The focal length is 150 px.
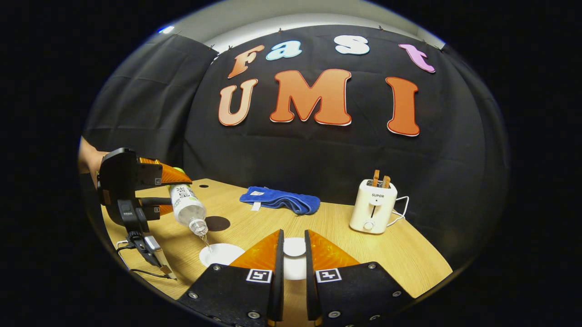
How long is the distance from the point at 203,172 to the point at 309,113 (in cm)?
76.9

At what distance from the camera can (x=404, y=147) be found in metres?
0.425

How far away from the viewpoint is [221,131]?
0.732 m

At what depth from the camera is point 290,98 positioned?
57.0 cm

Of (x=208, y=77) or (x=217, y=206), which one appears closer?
(x=217, y=206)

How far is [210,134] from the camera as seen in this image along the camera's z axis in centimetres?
76.9

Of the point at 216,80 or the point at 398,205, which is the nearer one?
the point at 398,205

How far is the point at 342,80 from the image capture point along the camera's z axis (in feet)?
1.556

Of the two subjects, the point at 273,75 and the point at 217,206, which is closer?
the point at 217,206

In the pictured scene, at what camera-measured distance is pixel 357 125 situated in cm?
48.8

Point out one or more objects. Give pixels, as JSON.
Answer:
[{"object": "white teacup lid", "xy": [294, 248]}]

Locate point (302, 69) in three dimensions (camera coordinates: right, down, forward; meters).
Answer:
(0.044, -0.518, 0.536)

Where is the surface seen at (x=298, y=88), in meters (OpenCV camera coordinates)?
(0.023, -0.392, 0.551)

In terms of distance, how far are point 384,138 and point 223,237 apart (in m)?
0.632

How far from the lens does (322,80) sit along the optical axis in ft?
1.661

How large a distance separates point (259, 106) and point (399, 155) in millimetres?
656

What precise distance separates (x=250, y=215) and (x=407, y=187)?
0.613 m

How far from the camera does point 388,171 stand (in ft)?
1.546
